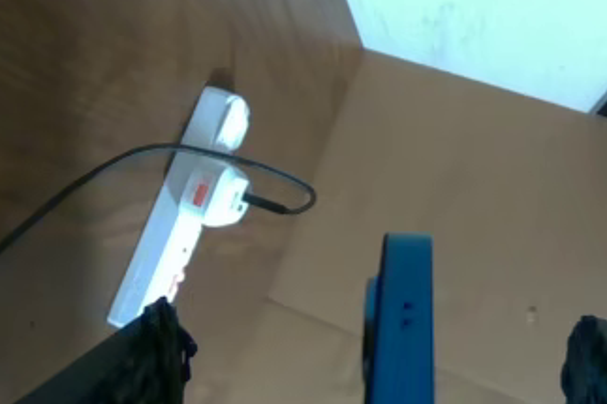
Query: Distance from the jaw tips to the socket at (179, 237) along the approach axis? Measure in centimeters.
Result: 33.9
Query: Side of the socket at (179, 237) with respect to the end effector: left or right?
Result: left
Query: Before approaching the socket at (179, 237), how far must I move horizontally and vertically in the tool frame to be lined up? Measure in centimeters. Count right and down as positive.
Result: (-16.3, 22.3)
